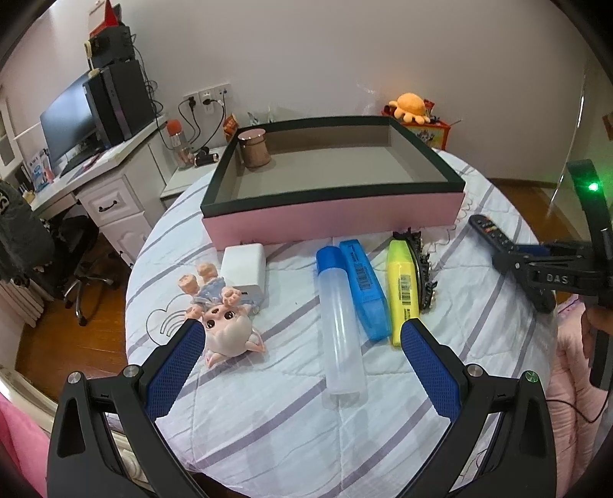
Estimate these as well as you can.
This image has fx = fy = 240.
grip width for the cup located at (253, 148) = 4.0 centimetres
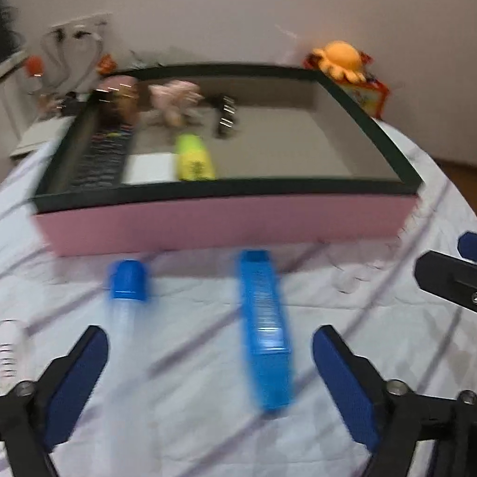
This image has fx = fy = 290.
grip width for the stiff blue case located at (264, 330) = 2.6 centimetres
